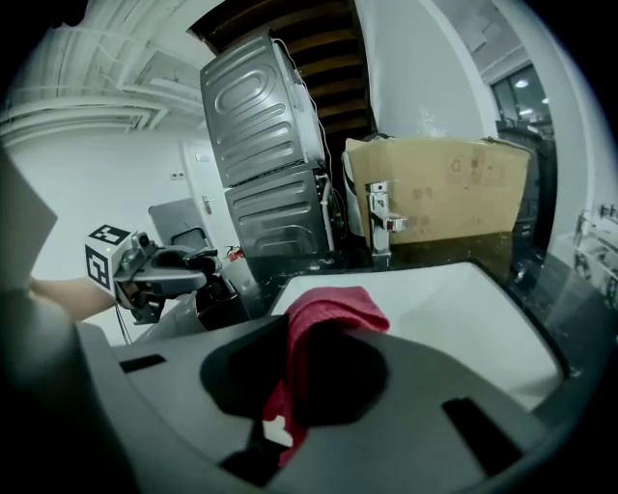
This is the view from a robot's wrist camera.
**Question:** Need the closer of the cloth at (328,304) and the point at (208,157) to the camera.
**Answer:** the cloth at (328,304)

**Question:** In this picture, how far from the camera is the point at (413,271) (centimeters)? A rough figure will do.
**Answer:** roughly 26 centimetres

**Question:** Distance of the point at (212,275) from the lens (centimeters)? A rough figure will do.
**Answer:** roughly 18 centimetres

